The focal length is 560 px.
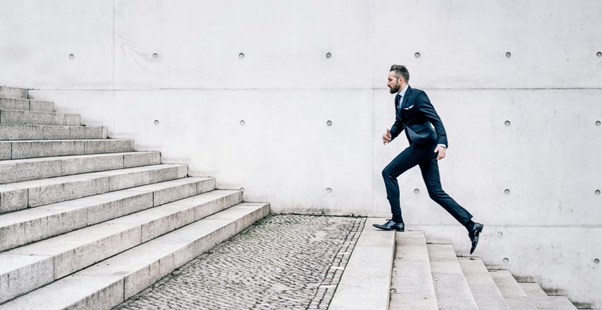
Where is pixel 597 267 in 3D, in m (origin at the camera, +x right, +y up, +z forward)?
(4.02, -1.53, 7.68)

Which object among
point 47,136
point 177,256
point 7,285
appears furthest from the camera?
point 47,136

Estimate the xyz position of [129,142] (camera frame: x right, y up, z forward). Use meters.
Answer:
(-2.45, 0.18, 8.05)

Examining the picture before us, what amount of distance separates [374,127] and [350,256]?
2948 mm

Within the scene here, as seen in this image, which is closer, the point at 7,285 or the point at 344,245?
the point at 7,285

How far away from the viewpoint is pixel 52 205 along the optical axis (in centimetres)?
484

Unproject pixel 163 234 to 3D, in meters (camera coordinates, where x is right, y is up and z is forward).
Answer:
(-1.32, -0.76, 5.44)

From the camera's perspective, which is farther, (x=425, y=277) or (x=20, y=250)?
(x=425, y=277)

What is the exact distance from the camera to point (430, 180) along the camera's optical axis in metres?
5.83

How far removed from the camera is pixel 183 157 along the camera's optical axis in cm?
818

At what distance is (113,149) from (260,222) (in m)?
2.24

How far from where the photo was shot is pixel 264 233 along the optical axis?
6473mm

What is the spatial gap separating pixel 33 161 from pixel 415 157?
374 cm

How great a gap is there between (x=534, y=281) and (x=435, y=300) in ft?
14.0

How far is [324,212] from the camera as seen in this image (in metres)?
7.92

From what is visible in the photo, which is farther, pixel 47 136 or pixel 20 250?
pixel 47 136

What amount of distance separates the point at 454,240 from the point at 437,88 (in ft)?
6.88

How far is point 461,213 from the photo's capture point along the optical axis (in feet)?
18.9

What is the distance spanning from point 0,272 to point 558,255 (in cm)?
687

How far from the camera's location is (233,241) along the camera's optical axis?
5984 millimetres

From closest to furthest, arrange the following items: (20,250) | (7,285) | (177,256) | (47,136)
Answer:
(7,285)
(20,250)
(177,256)
(47,136)

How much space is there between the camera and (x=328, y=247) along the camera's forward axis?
5734 millimetres

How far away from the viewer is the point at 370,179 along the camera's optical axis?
309 inches
